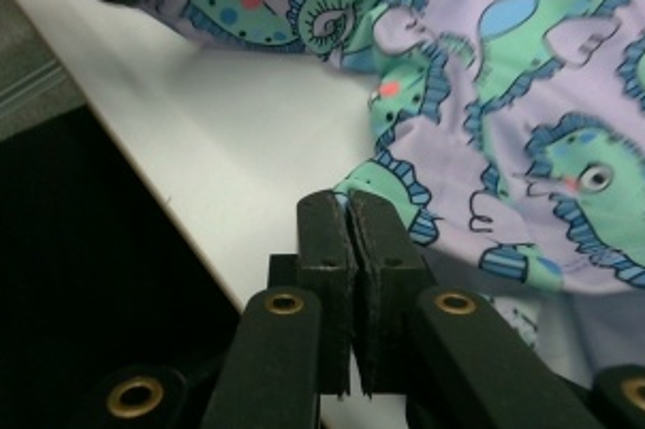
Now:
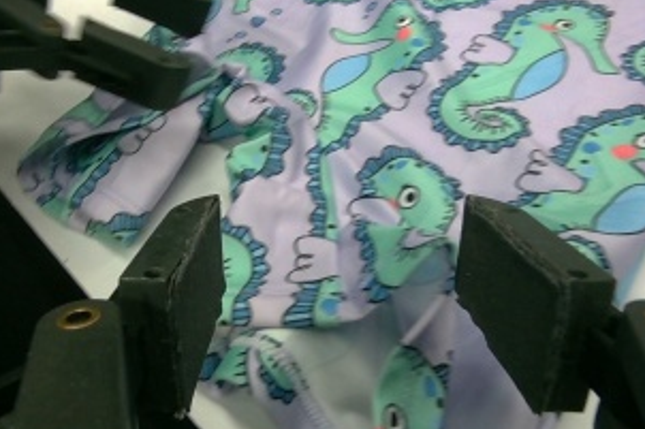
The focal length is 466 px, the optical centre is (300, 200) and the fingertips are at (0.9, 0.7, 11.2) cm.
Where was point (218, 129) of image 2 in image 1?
[358, 54]
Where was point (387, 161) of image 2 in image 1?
[568, 131]
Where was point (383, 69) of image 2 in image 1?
[556, 14]
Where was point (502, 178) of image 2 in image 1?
out of view
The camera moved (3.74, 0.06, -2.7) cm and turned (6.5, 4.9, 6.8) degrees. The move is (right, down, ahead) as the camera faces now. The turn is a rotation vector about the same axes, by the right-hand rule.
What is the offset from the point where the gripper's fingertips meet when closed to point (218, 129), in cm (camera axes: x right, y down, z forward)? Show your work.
Same point in image 1: (358, 54)
Lens distortion: small
Corrected for the turn = (358, 54) rotated by (-6.5, -4.9, -6.8) degrees = (303, 108)
Parallax in x = 303 - 218 = 85 px
Pixels from centre = 303 - 300 = 3 px
Depth = (focal length × move right - pixels from centre × move ahead) / parallax = (466 × 3.74 - 3 × (-2.7)) / 85 = (1742.84 - (-8.1)) / 85 = 1750.94 / 85 = 20.6 cm
Right of the camera = (x - centre x) × depth / focal length = (218 - 300) × 20.6 / 466 = -3.6 cm
Down from the camera = (y - centre y) × depth / focal length = (129 - 200) × 20.6 / 466 = -3.1 cm
Offset = (right, down, depth) - fingertips = (-3.6, -3.1, 20.6) - (0.9, 0.7, 11.2) = (-4.5, -3.8, 9.4) cm
If I closed now, would that point be between the fingertips? no
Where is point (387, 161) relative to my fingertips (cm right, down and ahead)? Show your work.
Same point in image 1: (568, 131)
Lens distortion: small
Corrected for the turn = (568, 131) rotated by (-6.5, -4.9, -6.8) degrees = (508, 159)
Parallax in x = 508 - 387 = 121 px
Pixels from centre = 508 - 300 = 208 px
Depth = (focal length × move right - pixels from centre × move ahead) / parallax = (466 × 3.74 - 208 × (-2.7)) / 121 = (1742.84 - (-561.6)) / 121 = 2304.44 / 121 = 19.0 cm
Right of the camera = (x - centre x) × depth / focal length = (387 - 300) × 19.0 / 466 = 3.5 cm
Down from the camera = (y - centre y) × depth / focal length = (161 - 200) × 19.0 / 466 = -1.6 cm
Offset = (right, down, depth) - fingertips = (3.5, -1.6, 19.0) - (0.9, 0.7, 11.2) = (2.6, -2.3, 7.8) cm
If I closed now, would that point be between the fingertips? no
